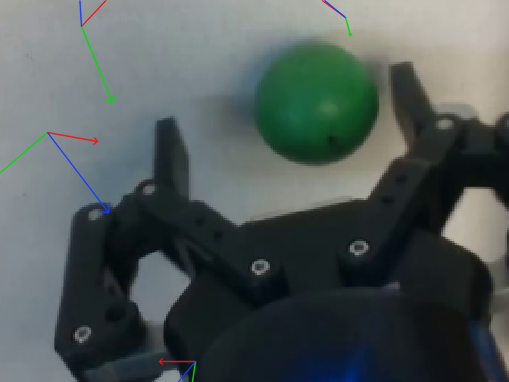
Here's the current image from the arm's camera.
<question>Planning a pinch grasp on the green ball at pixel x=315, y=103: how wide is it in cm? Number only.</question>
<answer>4.2</answer>
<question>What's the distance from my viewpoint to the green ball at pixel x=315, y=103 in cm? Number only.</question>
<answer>22.3</answer>
